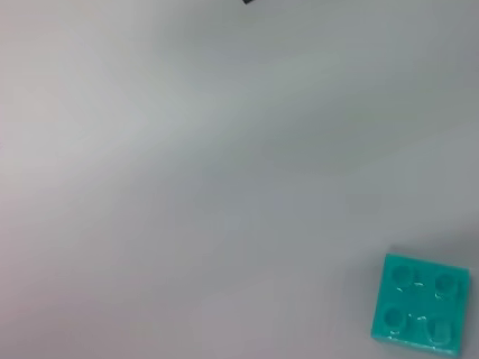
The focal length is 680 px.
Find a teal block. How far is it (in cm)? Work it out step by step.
Location: (420, 314)
Endpoints: (378, 297), (464, 314)
Apparent size = sqrt((464 - 378)**2 + (314 - 297)**2) = 88 px
Actual size ~ 3.1 cm
Distance = focal length * actual size / apparent size = 680 * 3.1 / 88 = 24.0 cm
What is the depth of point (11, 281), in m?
0.305
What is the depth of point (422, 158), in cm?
28.5
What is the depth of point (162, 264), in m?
0.291
